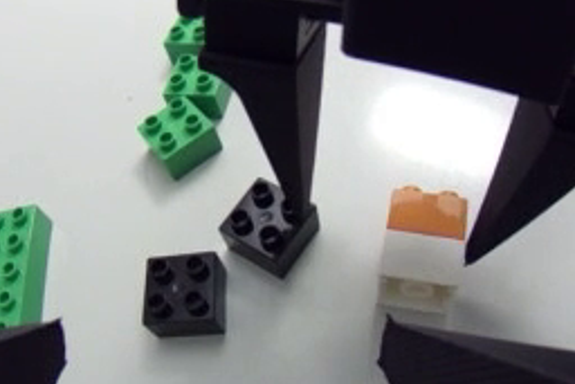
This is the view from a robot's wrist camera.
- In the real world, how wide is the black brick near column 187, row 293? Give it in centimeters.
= 3.4
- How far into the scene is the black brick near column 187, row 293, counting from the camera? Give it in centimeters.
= 20.6
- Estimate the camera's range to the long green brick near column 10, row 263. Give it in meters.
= 0.238
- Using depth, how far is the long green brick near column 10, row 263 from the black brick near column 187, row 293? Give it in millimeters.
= 97
